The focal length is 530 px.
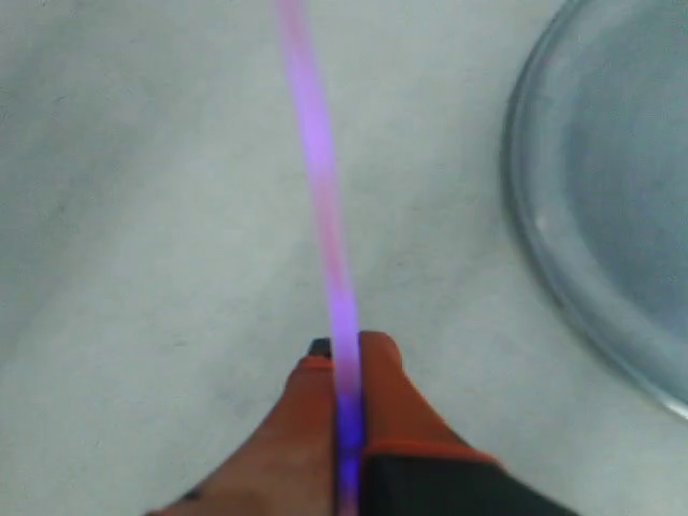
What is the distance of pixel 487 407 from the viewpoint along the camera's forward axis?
0.764 ft

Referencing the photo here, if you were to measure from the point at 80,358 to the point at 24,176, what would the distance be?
0.136 meters

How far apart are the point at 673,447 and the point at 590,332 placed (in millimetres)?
52

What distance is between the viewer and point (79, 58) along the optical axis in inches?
14.68

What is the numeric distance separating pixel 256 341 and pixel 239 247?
53 millimetres

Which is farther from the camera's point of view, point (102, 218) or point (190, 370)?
point (102, 218)

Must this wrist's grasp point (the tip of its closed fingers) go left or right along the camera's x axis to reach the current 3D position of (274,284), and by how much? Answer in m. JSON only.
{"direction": "left", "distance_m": 0.035}

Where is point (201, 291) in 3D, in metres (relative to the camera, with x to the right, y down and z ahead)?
(-0.076, 0.030, 0.288)

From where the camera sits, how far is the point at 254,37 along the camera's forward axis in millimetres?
340

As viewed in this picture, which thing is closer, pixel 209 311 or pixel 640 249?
pixel 640 249

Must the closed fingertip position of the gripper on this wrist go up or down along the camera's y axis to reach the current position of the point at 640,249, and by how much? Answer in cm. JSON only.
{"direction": "up", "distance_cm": 2.6}

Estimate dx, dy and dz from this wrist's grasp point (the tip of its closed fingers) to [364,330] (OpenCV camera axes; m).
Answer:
(0.012, 0.015, 0.139)

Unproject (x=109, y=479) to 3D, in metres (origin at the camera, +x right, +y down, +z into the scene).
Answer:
(-0.117, 0.123, 0.269)

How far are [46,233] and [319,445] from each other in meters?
0.314

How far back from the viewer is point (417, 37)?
1.009 ft

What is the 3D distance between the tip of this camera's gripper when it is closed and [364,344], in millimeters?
12

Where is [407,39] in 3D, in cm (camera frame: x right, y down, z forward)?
(3.8, -11.4, 30.9)

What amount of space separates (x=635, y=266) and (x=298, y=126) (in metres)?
0.188

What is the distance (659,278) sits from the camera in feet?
0.754

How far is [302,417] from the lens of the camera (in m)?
0.083

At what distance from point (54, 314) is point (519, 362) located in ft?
0.843

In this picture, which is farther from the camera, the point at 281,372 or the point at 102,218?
the point at 102,218

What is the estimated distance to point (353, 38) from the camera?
320 mm

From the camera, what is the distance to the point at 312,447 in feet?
0.244

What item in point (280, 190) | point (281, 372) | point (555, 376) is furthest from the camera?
point (280, 190)

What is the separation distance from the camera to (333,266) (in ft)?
0.887

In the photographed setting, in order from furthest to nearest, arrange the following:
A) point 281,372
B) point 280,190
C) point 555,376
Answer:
1. point 280,190
2. point 281,372
3. point 555,376
